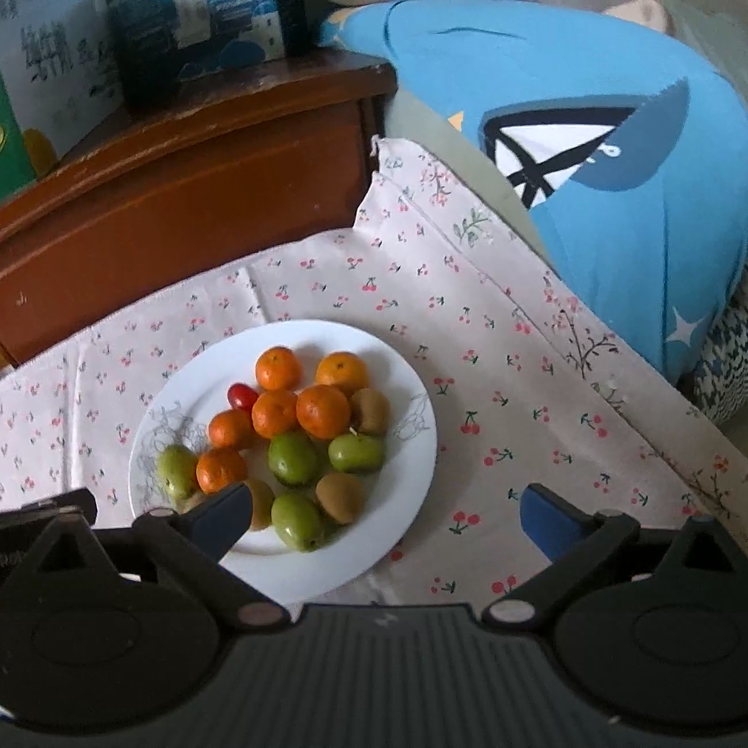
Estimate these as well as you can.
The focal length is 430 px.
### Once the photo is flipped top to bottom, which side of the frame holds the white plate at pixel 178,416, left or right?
Left

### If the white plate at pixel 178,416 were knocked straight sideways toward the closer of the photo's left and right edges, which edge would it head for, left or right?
Left

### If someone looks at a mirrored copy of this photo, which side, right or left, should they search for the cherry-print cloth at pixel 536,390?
Left

